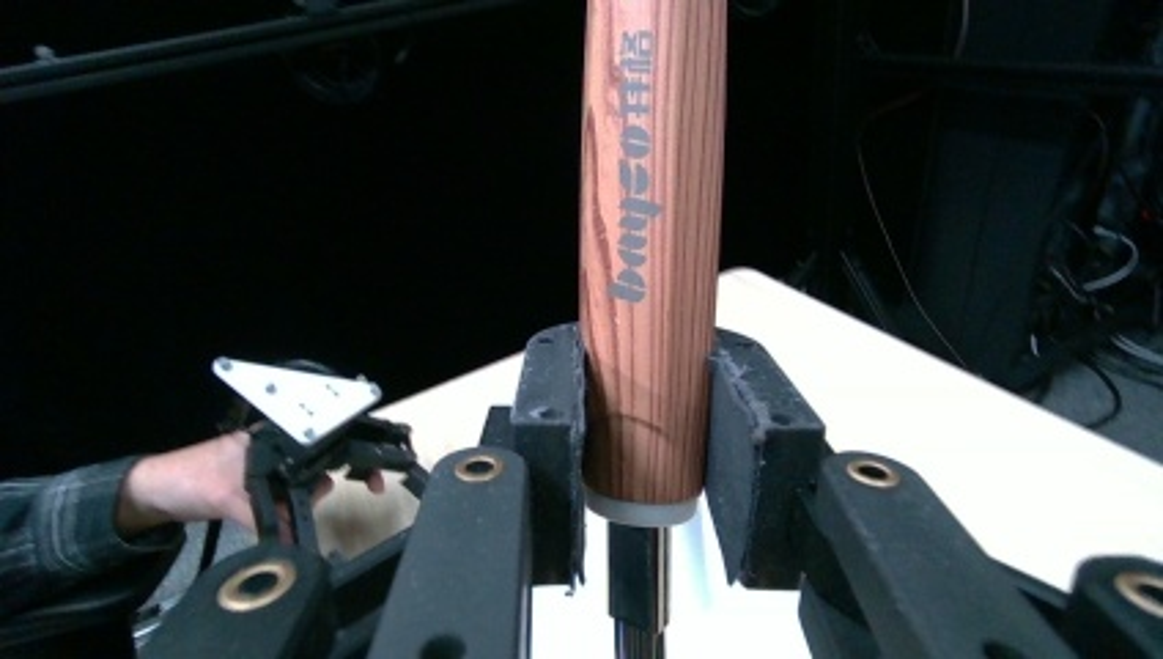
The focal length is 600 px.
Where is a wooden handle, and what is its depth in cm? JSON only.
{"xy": [656, 39], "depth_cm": 8.5}
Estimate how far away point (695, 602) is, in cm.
36.3
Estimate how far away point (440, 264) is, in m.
1.235
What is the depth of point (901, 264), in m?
1.451
